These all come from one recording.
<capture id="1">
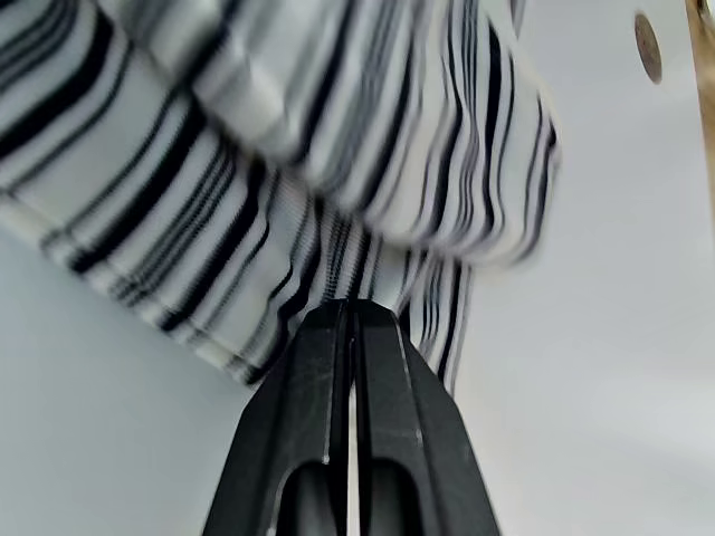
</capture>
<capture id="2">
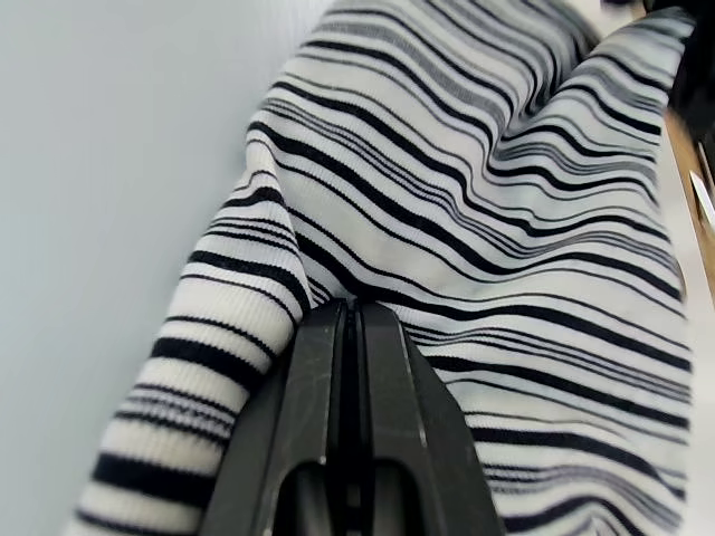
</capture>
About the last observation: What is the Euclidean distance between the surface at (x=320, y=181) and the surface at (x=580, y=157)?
around 3.9 in

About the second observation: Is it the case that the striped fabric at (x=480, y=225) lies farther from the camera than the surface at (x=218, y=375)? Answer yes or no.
yes

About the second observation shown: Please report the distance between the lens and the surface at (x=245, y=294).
around 2.8 in

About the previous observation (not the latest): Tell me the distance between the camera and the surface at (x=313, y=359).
around 2.6 in

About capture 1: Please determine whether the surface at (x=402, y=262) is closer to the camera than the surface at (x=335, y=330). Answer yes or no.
no

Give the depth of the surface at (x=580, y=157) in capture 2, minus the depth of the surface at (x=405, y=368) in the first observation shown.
2.3 in

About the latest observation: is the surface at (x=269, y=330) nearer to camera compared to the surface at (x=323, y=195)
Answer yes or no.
yes

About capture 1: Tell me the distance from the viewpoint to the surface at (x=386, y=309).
around 3.3 in

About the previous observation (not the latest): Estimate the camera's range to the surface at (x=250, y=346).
around 3.5 in

